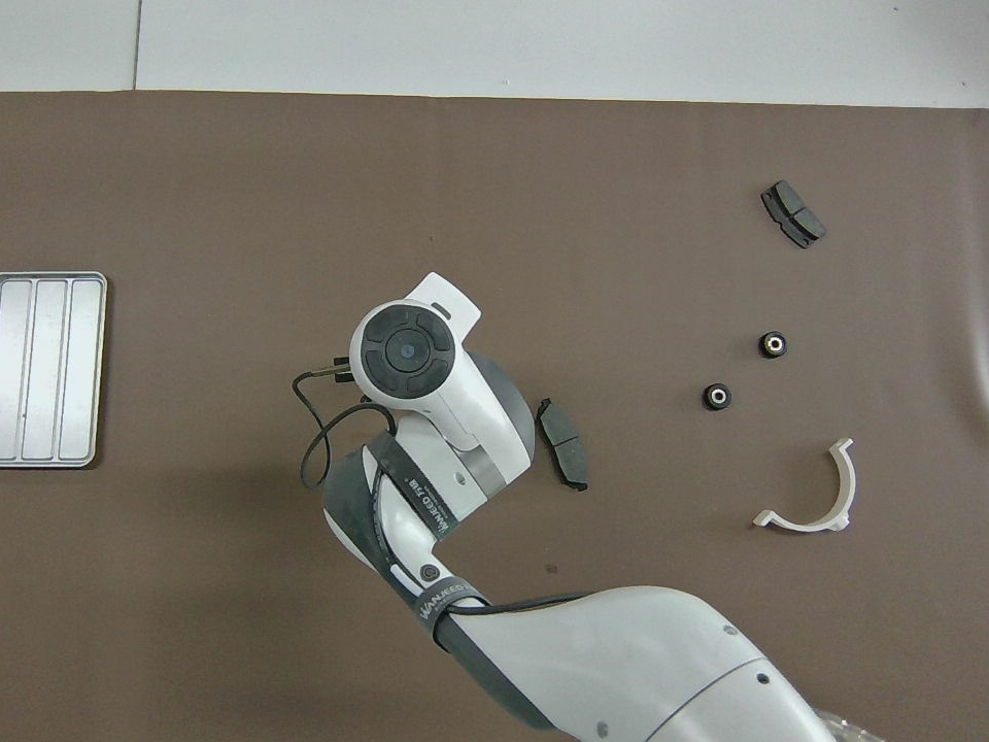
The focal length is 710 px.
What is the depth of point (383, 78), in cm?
93.6
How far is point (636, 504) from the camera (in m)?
0.862
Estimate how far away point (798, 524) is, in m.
0.855
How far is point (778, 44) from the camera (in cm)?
95.2
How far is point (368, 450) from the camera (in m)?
0.565
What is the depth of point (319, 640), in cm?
83.5
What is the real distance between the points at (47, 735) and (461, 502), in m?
0.614
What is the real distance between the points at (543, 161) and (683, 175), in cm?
18.4
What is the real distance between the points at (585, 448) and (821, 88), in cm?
58.0
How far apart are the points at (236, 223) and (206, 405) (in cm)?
23.4
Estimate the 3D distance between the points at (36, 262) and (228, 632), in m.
0.519
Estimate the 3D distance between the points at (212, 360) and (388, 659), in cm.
42.1
